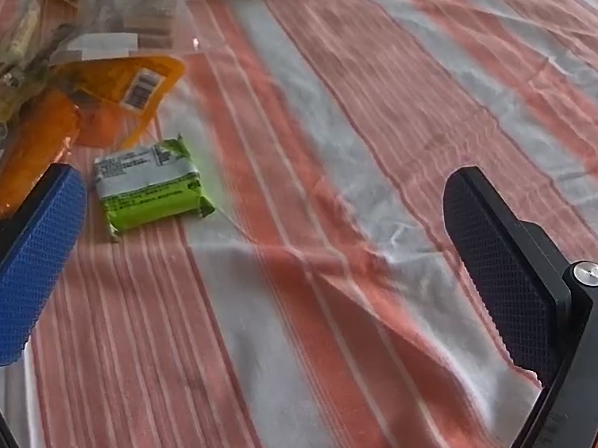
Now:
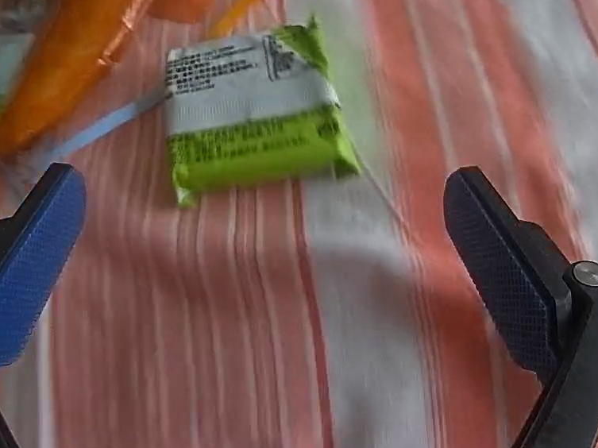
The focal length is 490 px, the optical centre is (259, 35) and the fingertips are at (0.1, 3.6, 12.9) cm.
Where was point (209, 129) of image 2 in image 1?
[125, 192]
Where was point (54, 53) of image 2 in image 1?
[20, 160]
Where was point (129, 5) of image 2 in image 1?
[67, 134]
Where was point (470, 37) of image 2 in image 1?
[276, 140]
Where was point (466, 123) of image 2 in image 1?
[277, 183]
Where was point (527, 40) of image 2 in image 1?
[312, 137]
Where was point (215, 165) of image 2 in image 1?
[132, 209]
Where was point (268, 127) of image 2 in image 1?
[160, 187]
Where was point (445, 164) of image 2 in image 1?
[266, 204]
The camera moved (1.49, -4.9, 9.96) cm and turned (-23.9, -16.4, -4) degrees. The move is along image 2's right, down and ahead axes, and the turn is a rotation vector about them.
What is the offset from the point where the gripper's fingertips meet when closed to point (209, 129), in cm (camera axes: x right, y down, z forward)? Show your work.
Same point in image 1: (125, 192)
Lens distortion: too large to triangulate
Depth ≈ 14.1 cm
Right of the camera = (x - centre x) × depth / focal length = (209 - 259) × 14.1 / 490 = -1.4 cm
Down from the camera = (y - centre y) × depth / focal length = (129 - 35) × 14.1 / 490 = 2.7 cm
From the fingertips = (right, down, depth) - fingertips = (-1.4, 2.7, 14.1) - (0.1, 3.6, 12.9) = (-1.5, -0.9, 1.2) cm
If I closed now, would that point be between the fingertips? maybe
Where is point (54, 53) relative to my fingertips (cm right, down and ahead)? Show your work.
Same point in image 1: (20, 160)
Lens distortion: too large to triangulate
Depth ≈ 16.8 cm
Right of the camera ≈ -7.5 cm
Down from the camera ≈ 0.7 cm
From the fingertips = (right, down, depth) - fingertips = (-7.5, 0.7, 16.8) - (0.1, 3.6, 12.9) = (-7.6, -2.9, 3.9) cm
If I closed now, would that point be between the fingertips? no
